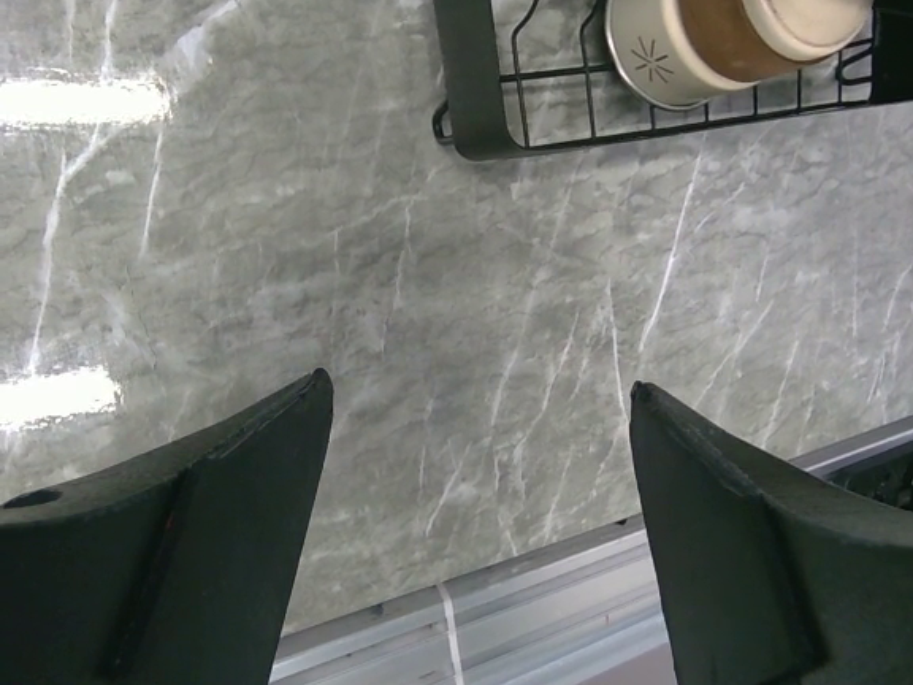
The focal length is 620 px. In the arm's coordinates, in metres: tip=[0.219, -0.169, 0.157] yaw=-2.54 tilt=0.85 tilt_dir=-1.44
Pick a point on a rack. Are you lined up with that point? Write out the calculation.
Rack: at (907, 61)
Where the gripper would land if lowered vertically: (341, 313)
Gap right in the picture ≈ 0.313 m
Gap up in the picture ≈ 0.138 m
Picture right, in the arm's axes = (cos(yaw), sin(yaw)) = (cos(-2.54), sin(-2.54)) = (-0.824, -0.566)
Picture up, in the arm's axes = (-sin(yaw), cos(yaw)) = (0.566, -0.824)
Move = gap right * picture right + gap up * picture up = 0.313 * (-0.824, -0.566) + 0.138 * (0.566, -0.824) = (-0.180, -0.291) m
Goal = tip + move = (0.219, -0.169) + (-0.180, -0.291) = (0.039, -0.460) m
Distance to move = sqrt((-0.180)^2 + (-0.291)^2) = 0.342 m
Lined up (within 0.02 m)? 0.342 >= 0.02, so no
